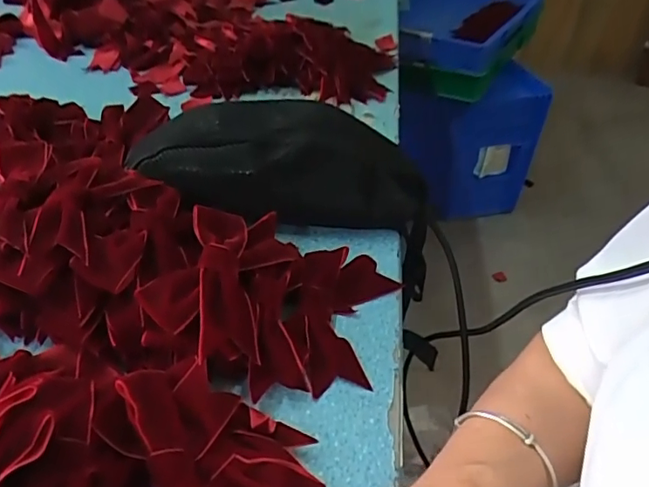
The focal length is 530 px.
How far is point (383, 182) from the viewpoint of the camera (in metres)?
0.474

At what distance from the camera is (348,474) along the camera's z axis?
12.68 inches

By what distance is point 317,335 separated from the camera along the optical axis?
1.278 feet

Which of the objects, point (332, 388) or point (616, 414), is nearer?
point (616, 414)

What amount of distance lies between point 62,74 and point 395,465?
679 millimetres

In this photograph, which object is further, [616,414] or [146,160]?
[146,160]

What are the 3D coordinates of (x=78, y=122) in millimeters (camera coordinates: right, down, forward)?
(-276, -135, 572)

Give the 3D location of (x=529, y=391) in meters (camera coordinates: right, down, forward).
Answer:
(0.117, 0.085, 0.314)

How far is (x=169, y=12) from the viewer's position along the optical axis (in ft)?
2.546

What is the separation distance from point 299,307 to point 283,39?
388mm

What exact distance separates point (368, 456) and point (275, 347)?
8.9 cm

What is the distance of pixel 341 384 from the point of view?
1.203ft

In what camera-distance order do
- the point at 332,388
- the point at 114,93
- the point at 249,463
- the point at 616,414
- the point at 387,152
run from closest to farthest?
the point at 616,414
the point at 249,463
the point at 332,388
the point at 387,152
the point at 114,93

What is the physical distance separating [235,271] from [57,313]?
121 millimetres

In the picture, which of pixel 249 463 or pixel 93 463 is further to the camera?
pixel 249 463

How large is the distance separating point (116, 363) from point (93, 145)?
28.0 cm

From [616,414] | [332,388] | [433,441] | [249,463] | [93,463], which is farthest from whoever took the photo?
[433,441]

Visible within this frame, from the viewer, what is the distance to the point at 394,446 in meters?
0.338

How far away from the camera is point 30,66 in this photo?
0.728 m

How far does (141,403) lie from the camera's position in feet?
0.962

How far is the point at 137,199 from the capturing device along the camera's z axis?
0.386m

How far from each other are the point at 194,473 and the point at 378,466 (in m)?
0.111

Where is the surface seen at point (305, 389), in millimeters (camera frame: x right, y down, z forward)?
(-13, 98, 356)
